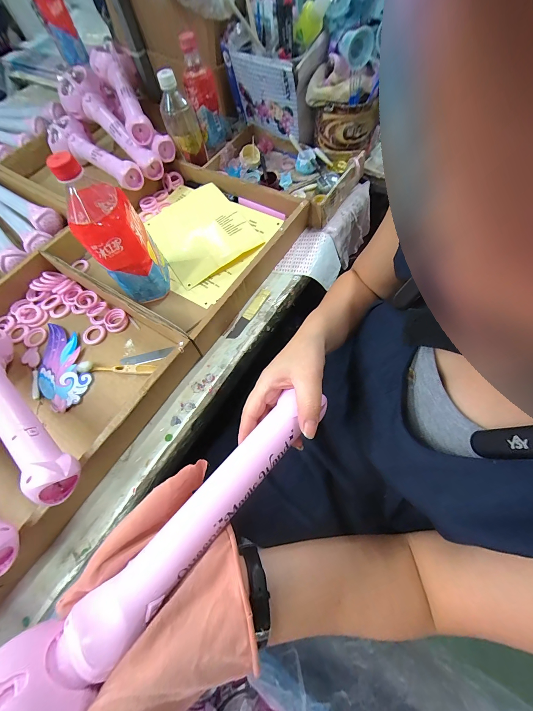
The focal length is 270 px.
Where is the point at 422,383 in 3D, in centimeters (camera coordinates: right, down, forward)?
(13.9, 2.5, 24.1)

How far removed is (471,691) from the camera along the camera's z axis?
422 mm

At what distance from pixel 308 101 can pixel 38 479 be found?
753mm

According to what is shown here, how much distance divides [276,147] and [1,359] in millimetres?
702

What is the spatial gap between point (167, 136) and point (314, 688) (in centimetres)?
85.7

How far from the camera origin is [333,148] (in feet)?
1.918

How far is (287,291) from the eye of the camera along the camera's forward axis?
48.5cm

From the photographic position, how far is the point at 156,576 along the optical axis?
201 millimetres

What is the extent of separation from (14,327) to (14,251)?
0.145 metres

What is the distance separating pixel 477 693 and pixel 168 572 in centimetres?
58.4

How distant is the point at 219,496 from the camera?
0.754 feet

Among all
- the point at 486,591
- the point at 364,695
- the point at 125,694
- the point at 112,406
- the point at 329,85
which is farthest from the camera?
the point at 329,85

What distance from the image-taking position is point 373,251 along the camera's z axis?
348 millimetres

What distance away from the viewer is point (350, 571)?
241 millimetres

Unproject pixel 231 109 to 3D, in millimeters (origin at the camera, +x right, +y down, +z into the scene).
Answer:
(-83, -580, 637)

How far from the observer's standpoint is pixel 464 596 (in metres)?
0.215

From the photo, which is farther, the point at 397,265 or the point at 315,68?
the point at 315,68

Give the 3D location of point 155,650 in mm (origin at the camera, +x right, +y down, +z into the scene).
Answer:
(-72, 192, 176)

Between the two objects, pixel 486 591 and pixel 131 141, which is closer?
pixel 486 591

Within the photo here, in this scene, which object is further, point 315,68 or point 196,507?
point 315,68

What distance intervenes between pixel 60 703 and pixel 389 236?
0.452 m

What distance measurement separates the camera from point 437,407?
0.227 metres

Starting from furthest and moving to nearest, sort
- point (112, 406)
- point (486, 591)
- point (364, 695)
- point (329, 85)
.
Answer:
point (329, 85) → point (112, 406) → point (364, 695) → point (486, 591)
